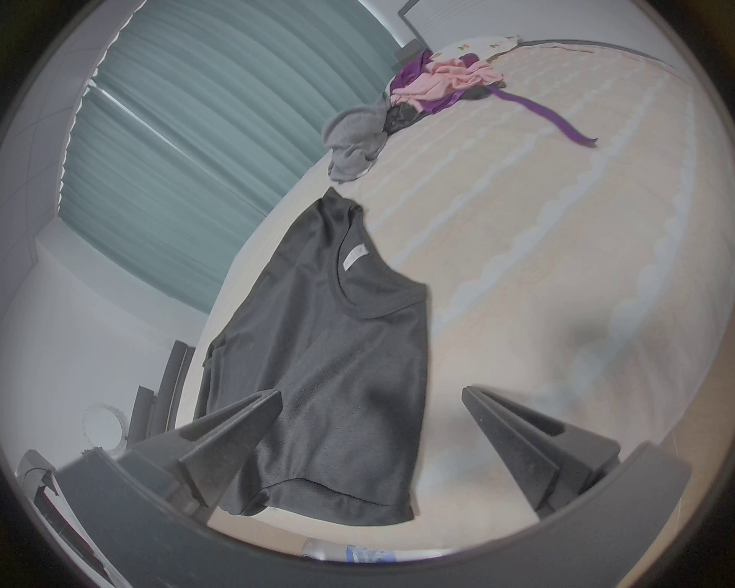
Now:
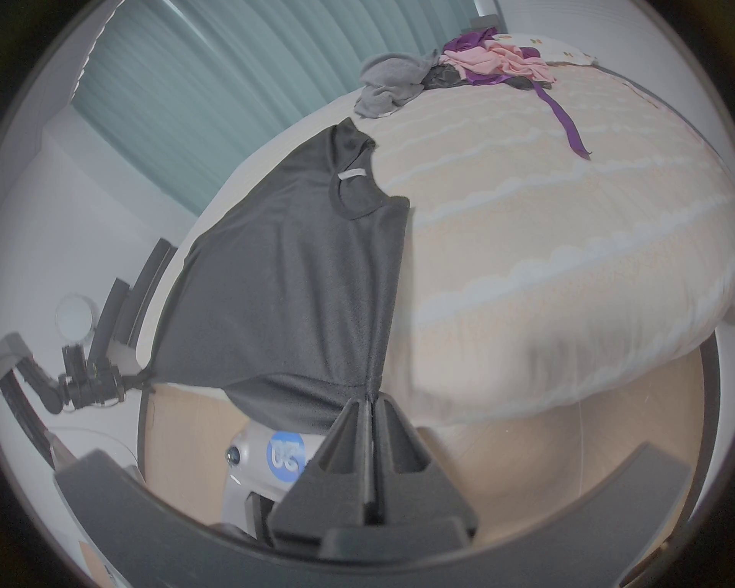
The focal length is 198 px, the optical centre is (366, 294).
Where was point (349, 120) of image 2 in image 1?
[331, 189]
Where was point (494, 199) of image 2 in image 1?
[544, 238]
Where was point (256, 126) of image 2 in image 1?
[241, 217]
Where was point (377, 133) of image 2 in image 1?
[364, 194]
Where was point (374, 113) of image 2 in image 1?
[351, 175]
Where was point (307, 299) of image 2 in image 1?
[365, 433]
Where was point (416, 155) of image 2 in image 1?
[422, 208]
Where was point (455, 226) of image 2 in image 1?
[519, 290]
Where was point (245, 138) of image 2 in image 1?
[234, 230]
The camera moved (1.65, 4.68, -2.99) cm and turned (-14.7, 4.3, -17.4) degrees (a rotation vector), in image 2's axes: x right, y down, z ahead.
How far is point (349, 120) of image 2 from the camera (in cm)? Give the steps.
Same point in image 1: (331, 189)
Lens distortion: too large to triangulate
Estimated depth ≈ 26.2 cm
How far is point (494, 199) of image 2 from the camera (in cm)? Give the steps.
Same point in image 1: (544, 238)
Lens distortion: too large to triangulate
Estimated depth ≈ 12.8 cm
